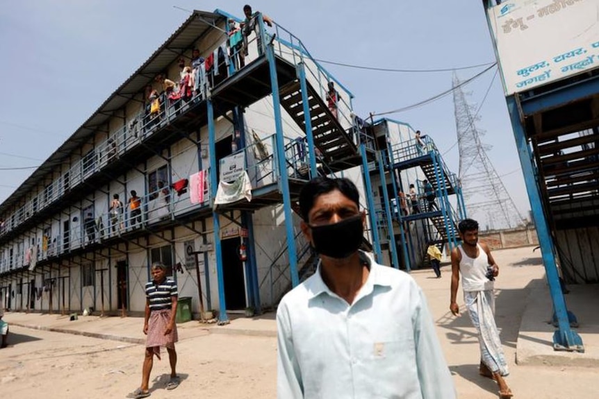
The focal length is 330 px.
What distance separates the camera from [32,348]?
9.16m

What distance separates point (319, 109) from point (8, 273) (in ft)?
112

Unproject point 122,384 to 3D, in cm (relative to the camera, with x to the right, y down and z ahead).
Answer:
(-281, 294, 518)

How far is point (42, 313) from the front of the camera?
76.0 ft

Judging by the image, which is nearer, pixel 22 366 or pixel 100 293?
pixel 22 366

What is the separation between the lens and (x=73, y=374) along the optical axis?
598 centimetres

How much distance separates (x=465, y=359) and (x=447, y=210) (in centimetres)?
1259

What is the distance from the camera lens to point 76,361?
276 inches

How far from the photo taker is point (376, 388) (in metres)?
1.31

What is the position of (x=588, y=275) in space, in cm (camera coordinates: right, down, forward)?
(750, 198, 843)

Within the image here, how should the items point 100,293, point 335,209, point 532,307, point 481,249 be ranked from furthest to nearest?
point 100,293 > point 532,307 > point 481,249 > point 335,209

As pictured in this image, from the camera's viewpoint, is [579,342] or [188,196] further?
[188,196]

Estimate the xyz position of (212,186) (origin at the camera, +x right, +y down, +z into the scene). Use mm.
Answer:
(-2656, -405, 9992)

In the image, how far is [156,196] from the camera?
14.2 metres

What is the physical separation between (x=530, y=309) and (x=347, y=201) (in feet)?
20.9

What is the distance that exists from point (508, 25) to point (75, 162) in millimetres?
24630

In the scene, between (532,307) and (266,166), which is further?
(266,166)

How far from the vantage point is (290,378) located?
4.70ft

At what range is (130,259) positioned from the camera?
15484 millimetres

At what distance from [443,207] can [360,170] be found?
482 cm

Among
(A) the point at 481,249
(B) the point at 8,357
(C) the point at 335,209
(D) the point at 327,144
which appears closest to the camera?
(C) the point at 335,209

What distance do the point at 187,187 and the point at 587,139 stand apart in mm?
11331

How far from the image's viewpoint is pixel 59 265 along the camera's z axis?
21.8 metres
